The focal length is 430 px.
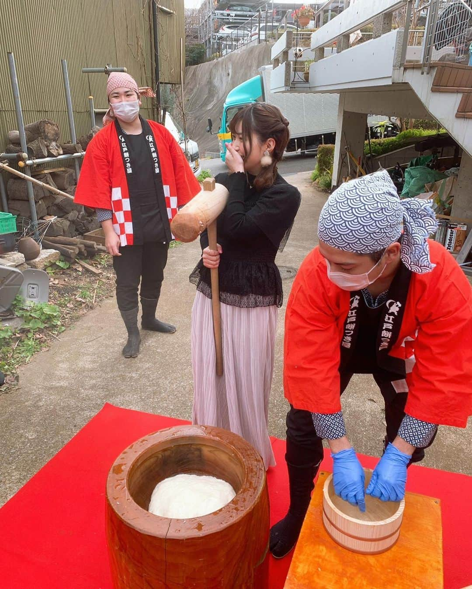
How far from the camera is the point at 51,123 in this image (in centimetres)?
551

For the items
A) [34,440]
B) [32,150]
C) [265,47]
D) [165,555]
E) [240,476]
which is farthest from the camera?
[265,47]

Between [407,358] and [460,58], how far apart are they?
5795 millimetres

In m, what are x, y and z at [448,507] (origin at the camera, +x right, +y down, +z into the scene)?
(0.96, 0.97, 1.96)

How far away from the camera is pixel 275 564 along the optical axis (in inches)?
68.6

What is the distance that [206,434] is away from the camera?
1410 millimetres

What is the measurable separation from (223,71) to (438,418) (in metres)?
29.6

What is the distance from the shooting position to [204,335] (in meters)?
1.97

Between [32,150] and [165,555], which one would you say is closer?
[165,555]

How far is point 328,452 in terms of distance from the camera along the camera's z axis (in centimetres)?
228

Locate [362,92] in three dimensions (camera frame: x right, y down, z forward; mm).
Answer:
(2495, -3981, 8453)

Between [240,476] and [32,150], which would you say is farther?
[32,150]

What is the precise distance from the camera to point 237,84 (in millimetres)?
25688

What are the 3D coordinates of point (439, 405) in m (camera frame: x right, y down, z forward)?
(0.63, 0.34, 1.33)

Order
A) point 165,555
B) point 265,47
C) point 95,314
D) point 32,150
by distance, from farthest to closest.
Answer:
1. point 265,47
2. point 32,150
3. point 95,314
4. point 165,555

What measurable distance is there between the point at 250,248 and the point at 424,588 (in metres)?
1.30

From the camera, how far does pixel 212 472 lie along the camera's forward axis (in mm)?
1454

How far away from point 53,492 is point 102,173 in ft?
6.56

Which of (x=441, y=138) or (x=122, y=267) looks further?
(x=441, y=138)

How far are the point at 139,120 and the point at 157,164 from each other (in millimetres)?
336

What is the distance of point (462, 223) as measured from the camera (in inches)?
225

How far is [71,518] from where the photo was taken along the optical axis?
1882mm

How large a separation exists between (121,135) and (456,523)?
2953 millimetres
